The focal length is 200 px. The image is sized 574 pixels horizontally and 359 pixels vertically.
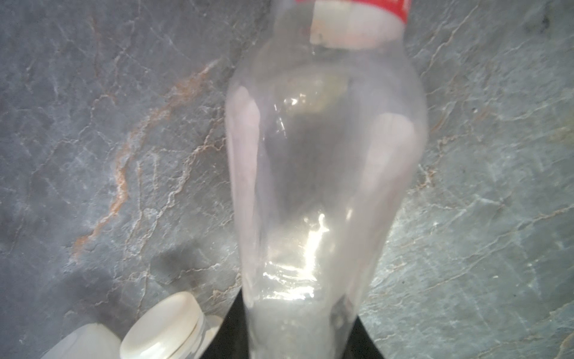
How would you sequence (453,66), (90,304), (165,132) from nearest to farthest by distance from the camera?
(453,66) < (165,132) < (90,304)

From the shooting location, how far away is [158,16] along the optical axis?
11.0 cm

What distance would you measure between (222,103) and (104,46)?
0.075 m

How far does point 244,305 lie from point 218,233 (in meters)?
0.067

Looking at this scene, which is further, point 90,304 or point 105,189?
point 90,304

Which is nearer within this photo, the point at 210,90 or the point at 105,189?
the point at 210,90

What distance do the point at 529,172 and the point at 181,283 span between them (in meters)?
0.227

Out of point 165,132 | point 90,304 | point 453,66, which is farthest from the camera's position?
point 90,304

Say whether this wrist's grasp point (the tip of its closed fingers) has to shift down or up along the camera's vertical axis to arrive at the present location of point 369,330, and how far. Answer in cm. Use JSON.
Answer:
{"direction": "down", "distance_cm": 5.3}

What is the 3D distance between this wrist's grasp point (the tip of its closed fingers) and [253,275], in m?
0.034

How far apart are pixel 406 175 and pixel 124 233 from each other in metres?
0.191

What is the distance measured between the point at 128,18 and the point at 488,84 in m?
0.194

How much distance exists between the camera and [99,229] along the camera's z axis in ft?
0.475

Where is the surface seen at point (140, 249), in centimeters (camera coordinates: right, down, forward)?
(-10.8, 5.2, 14.5)

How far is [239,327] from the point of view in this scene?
6.8 centimetres

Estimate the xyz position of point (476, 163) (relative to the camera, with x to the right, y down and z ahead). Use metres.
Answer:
(0.102, -0.005, 0.110)

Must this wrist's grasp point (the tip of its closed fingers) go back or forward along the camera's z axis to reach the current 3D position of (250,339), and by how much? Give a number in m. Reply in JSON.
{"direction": "back", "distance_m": 0.025}

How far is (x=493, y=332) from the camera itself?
0.132 meters

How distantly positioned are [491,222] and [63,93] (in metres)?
0.267

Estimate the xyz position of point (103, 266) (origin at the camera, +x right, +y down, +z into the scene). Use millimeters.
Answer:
(-142, 66, 152)

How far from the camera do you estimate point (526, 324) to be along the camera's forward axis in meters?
0.128

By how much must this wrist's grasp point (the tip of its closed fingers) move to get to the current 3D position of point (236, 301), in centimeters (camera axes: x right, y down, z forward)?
(-1.9, -0.5, -1.9)

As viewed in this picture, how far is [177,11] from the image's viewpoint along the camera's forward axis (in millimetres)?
108

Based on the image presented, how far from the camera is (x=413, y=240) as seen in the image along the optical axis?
123 mm

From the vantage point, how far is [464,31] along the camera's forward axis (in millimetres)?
98

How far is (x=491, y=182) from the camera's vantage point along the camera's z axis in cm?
11.2
